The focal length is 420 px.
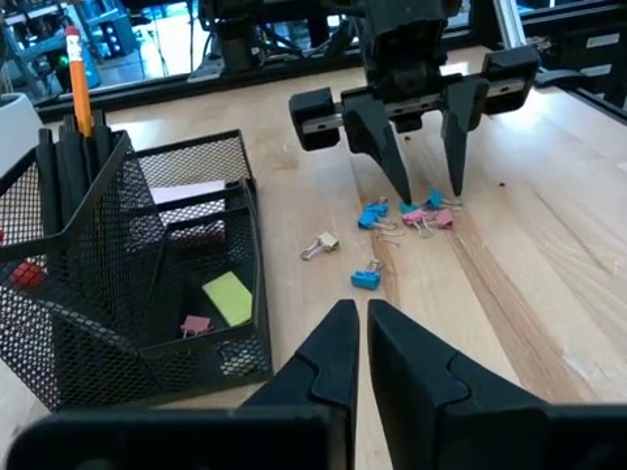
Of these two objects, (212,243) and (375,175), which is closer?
(212,243)

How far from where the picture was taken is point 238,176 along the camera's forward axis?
37.3 centimetres

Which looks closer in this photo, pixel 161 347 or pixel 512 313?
pixel 161 347

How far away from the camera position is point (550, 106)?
39.8 centimetres

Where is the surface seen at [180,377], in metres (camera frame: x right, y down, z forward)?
(-0.062, 0.067, 0.197)

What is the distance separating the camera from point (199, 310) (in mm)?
245

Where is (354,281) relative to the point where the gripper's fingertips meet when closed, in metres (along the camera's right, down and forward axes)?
(0.012, 0.006, 0.132)

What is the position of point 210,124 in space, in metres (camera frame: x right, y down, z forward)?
(-0.124, -0.134, 0.515)

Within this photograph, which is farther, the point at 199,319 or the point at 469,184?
the point at 469,184

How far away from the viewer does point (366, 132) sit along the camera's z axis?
0.303 metres

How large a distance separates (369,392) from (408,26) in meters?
0.232

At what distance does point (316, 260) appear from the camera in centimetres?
26.8

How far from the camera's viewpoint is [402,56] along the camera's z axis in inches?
12.03

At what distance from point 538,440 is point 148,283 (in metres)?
0.223

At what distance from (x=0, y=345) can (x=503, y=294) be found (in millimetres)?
228

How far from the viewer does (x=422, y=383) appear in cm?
6.4

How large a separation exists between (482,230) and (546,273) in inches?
1.94

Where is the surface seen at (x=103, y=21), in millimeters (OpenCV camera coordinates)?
(-2039, -2075, 4116)

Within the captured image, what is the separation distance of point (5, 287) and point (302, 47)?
584 mm

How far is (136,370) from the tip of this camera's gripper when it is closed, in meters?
0.129

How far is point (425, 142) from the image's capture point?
1.240 feet

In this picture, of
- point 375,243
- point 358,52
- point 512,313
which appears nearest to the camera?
point 512,313

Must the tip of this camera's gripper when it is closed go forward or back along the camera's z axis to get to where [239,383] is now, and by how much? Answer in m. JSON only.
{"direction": "forward", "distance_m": 0.090}

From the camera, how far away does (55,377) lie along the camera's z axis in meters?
0.182

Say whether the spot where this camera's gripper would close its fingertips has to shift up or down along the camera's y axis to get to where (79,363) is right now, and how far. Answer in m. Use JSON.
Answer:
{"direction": "down", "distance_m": 0.036}

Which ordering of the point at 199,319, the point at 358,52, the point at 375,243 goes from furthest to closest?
1. the point at 358,52
2. the point at 375,243
3. the point at 199,319

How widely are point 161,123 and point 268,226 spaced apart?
32.5cm
